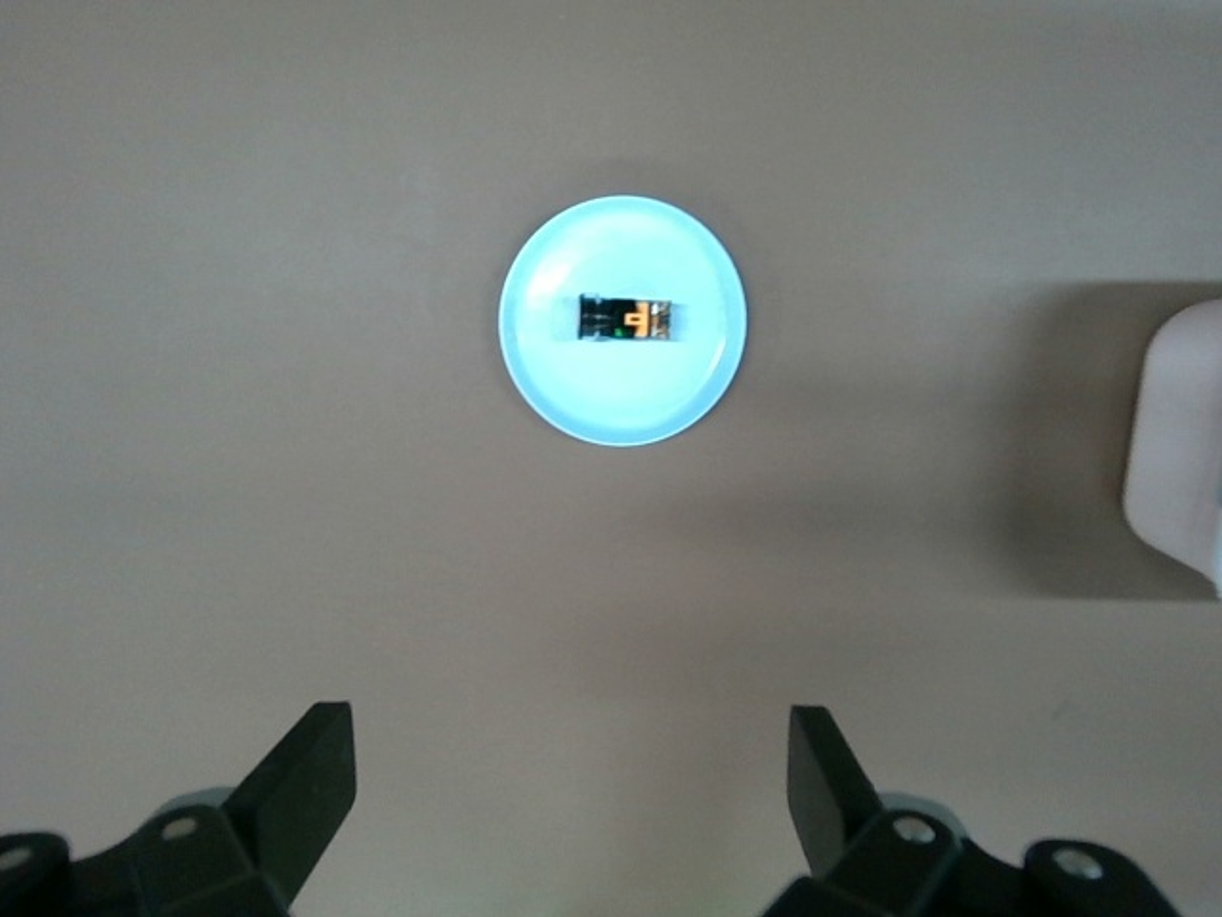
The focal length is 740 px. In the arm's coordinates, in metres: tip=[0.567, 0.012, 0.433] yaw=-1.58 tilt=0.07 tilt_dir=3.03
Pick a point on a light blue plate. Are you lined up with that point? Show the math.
Light blue plate: pixel (613, 392)
Spot straight below the gripper: (608, 456)
Offset right in the picture: about 0.006 m
Offset up in the picture: about 0.051 m
Picture right, in the arm's axes = (cos(yaw), sin(yaw)) = (cos(-1.58), sin(-1.58)) = (-0.009, -1.000)
Picture up, in the arm's axes = (-sin(yaw), cos(yaw)) = (1.000, -0.009)
Move = offset right * picture right + offset up * picture up = 0.006 * (-0.009, -1.000) + 0.051 * (1.000, -0.009) = (0.051, -0.006) m
New position = tip + move = (0.567, 0.012) + (0.051, -0.006) = (0.618, 0.006) m
Distance to move = sqrt(0.051^2 + (-0.006)^2) = 0.051 m
Lined up (within 0.02 m)? 0.051 >= 0.02, so no
